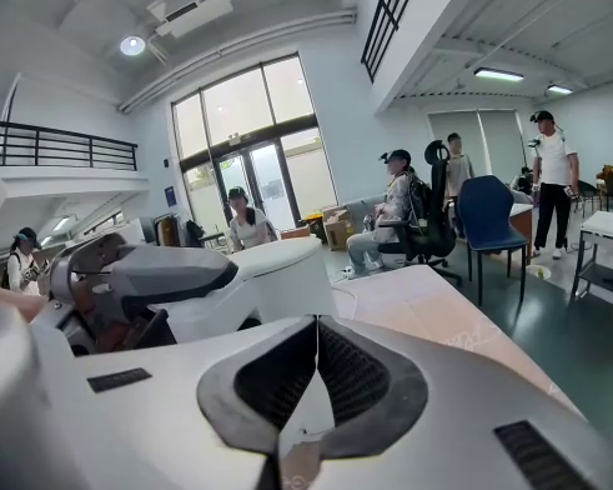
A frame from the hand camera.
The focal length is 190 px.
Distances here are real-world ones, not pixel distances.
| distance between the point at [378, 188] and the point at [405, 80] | 2.0 m |
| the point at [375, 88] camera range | 2.7 m |
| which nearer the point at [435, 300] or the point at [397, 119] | the point at [435, 300] |
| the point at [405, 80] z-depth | 1.9 m |
